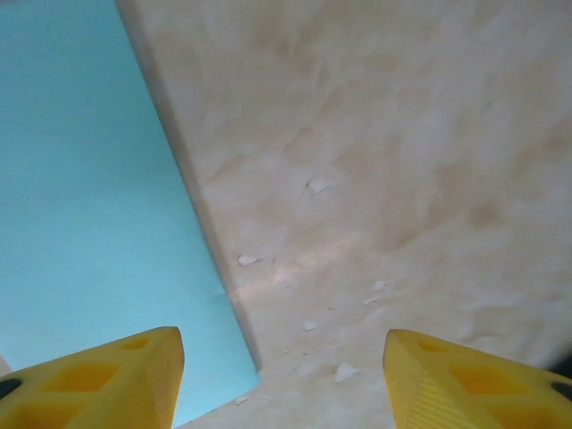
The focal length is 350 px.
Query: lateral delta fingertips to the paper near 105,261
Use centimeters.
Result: Left: 7.9 centimeters
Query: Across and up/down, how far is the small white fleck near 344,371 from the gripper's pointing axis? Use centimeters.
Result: Right: 3.8 centimeters; down: 10.5 centimeters
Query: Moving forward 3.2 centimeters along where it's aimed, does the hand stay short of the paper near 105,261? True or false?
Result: True
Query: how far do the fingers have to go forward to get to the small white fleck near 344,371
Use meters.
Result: 0.081 meters
